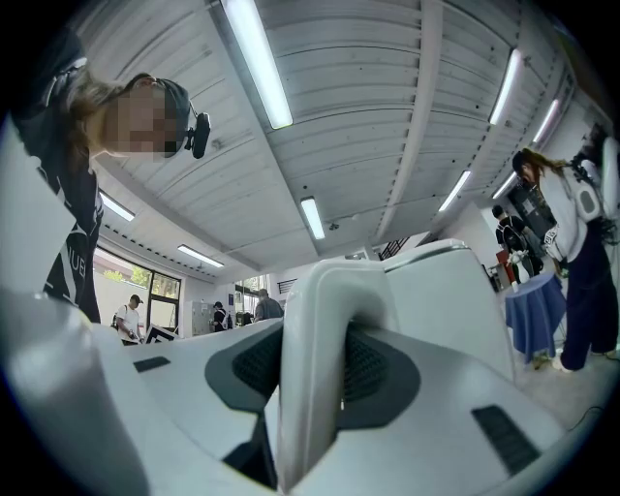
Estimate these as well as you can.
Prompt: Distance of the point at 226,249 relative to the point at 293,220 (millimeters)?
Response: 1726 millimeters

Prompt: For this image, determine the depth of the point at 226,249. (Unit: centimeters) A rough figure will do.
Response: 308 centimeters

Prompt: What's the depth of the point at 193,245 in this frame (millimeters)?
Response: 2780 millimeters

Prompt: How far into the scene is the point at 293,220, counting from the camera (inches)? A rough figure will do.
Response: 110 inches

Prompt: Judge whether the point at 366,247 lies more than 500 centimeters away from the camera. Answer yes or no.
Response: no

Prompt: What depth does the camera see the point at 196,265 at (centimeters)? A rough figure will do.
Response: 368 centimeters

